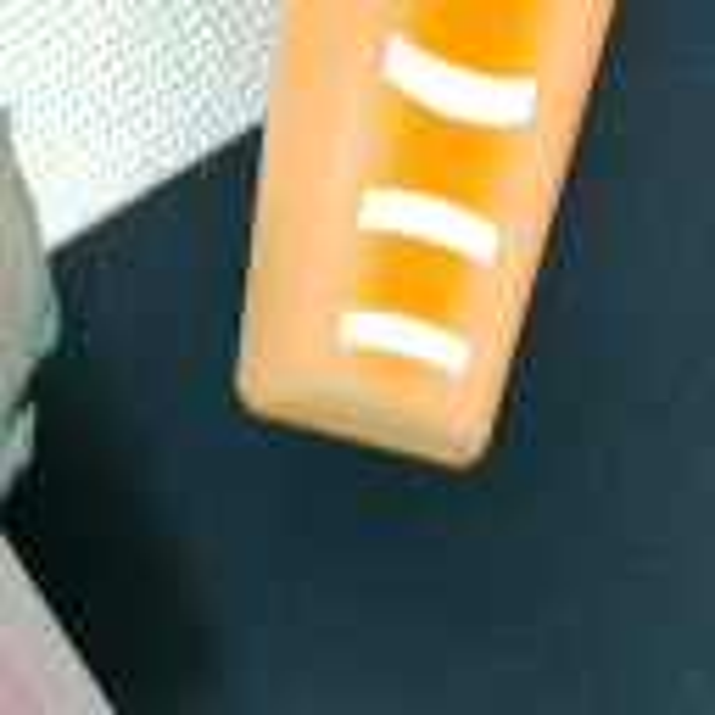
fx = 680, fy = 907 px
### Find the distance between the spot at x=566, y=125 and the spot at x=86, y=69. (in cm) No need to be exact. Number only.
7

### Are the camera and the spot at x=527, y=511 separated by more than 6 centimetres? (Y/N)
Y

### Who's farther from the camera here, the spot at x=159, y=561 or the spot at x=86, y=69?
spot at x=159, y=561

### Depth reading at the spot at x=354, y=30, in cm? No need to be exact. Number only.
8

